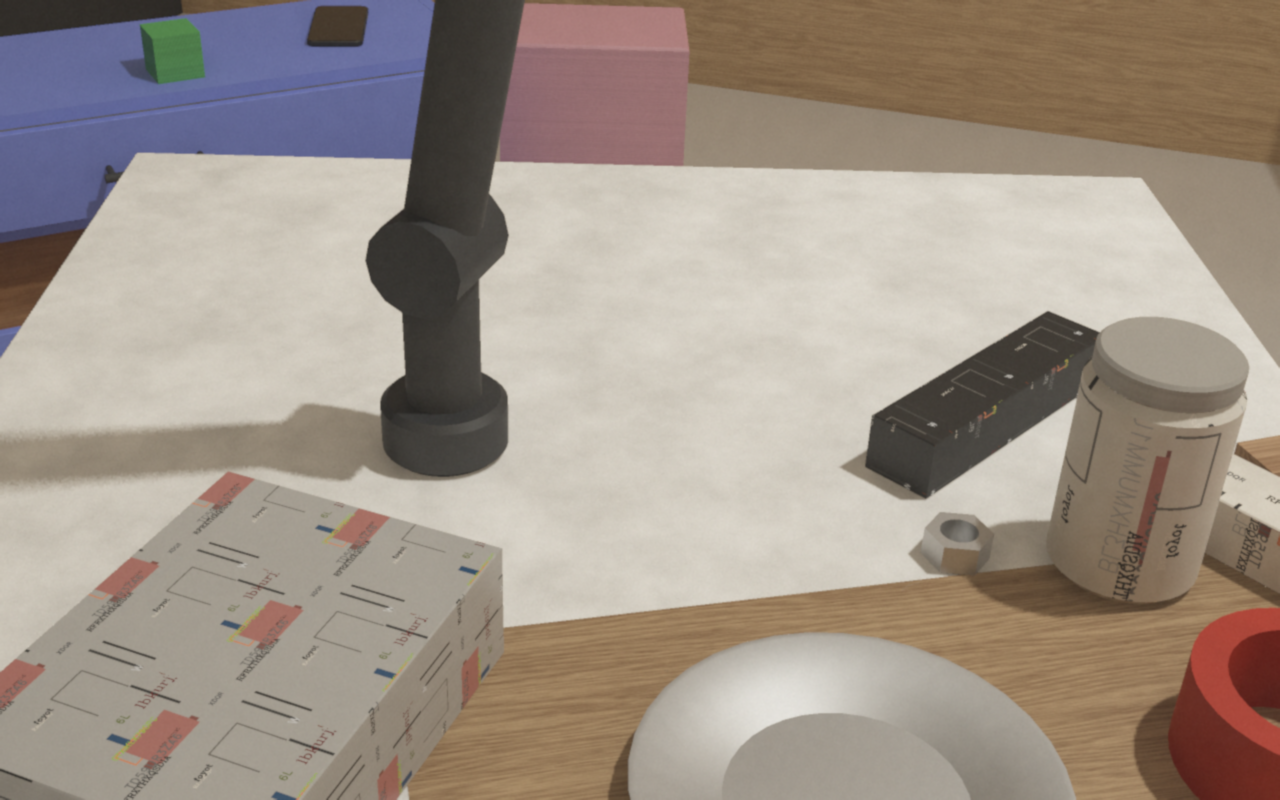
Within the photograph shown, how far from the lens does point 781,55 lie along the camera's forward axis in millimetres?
3733

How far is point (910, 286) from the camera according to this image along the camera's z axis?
1096 mm

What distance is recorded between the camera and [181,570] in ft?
2.271

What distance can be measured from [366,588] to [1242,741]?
1.262 ft

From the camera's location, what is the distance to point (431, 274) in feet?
2.648

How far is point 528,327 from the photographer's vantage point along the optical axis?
1.026m

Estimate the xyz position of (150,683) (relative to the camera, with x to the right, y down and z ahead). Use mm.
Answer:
(-201, 116, 629)

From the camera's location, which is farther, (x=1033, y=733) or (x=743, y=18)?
(x=743, y=18)

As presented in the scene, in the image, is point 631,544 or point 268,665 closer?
point 268,665

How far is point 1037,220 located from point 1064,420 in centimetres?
29.6

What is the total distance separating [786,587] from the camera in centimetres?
80.1

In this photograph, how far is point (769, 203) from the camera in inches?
47.57

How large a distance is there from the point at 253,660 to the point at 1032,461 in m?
0.482

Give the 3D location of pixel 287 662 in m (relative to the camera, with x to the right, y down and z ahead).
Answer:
(-0.148, 0.110, 0.643)

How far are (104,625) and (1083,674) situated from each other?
0.458 meters

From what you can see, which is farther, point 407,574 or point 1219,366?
point 1219,366

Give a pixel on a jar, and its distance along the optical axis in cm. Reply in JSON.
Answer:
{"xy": [1147, 458], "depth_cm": 74.7}

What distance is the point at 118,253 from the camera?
109.7cm
